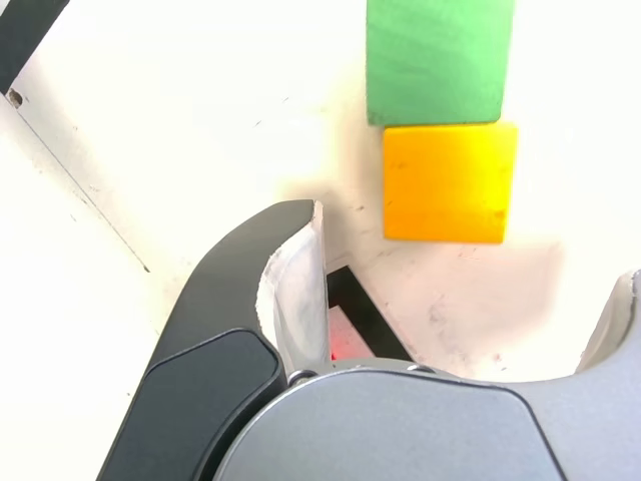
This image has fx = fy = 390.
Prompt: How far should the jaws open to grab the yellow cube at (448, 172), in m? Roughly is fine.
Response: Just about 0.04 metres.

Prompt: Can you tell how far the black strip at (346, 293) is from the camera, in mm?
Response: It's about 202 millimetres away.

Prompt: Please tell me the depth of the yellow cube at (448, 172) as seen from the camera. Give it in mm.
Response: 124 millimetres or so.

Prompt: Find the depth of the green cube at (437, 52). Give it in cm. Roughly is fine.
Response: Estimated at 11 centimetres.

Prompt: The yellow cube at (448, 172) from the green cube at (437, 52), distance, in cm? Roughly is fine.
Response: Around 4 centimetres.

